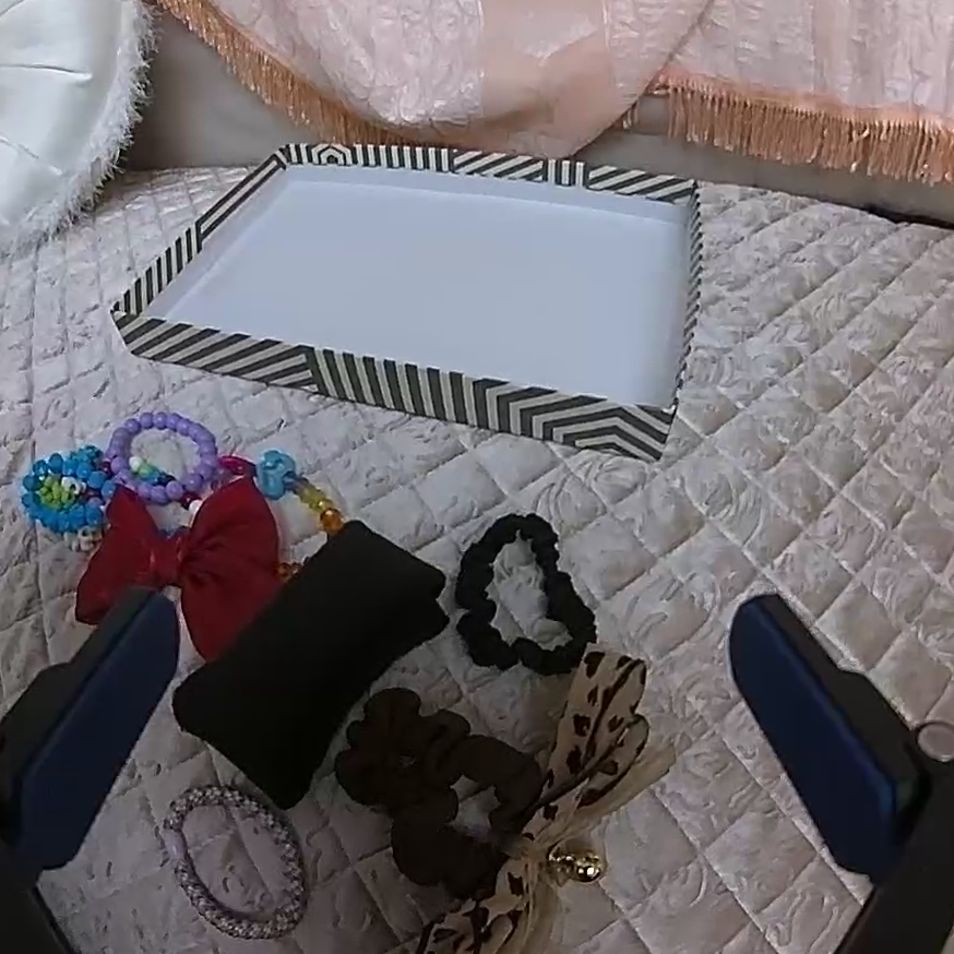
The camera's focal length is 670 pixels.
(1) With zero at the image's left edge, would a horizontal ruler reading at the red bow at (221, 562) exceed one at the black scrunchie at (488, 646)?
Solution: No
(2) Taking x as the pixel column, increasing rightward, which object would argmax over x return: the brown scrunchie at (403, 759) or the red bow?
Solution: The brown scrunchie
